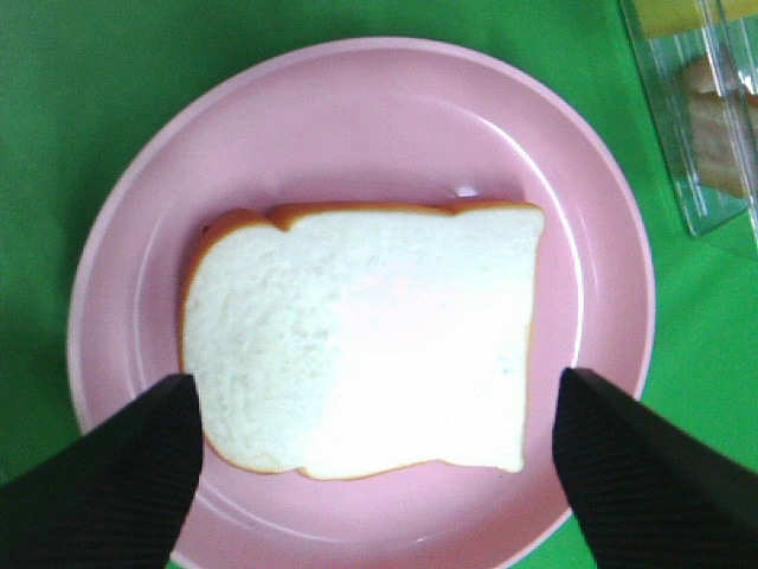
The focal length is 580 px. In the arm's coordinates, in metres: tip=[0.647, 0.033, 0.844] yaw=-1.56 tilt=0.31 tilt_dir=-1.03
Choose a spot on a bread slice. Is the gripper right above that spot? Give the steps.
Bread slice: at (357, 332)
Going straight down, the gripper lands at: (305, 301)
Gap right in the picture ≈ 0.018 m
Gap up in the picture ≈ -0.011 m
Picture right, in the arm's axes = (cos(yaw), sin(yaw)) = (cos(-1.56), sin(-1.56)) = (0.011, -1.000)
Picture up, in the arm's axes = (-sin(yaw), cos(yaw)) = (1.000, 0.011)
Move = gap right * picture right + gap up * picture up = 0.018 * (0.011, -1.000) + (-0.011) * (1.000, 0.011) = (-0.011, -0.018) m
Target = tip + move = (0.647, 0.033) + (-0.011, -0.018) = (0.636, 0.015) m
Length of the move = sqrt((-0.011)^2 + (-0.018)^2) = 0.021 m
Lined up (within 0.02 m)? 0.021 >= 0.02, so no
